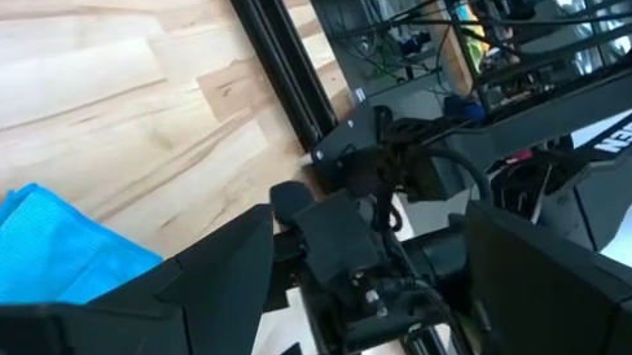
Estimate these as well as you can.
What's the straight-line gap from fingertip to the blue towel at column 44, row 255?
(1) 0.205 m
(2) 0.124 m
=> 1
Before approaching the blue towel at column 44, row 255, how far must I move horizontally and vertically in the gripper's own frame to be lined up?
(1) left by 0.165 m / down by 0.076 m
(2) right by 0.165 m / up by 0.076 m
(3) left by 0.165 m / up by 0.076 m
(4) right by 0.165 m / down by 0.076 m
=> 1
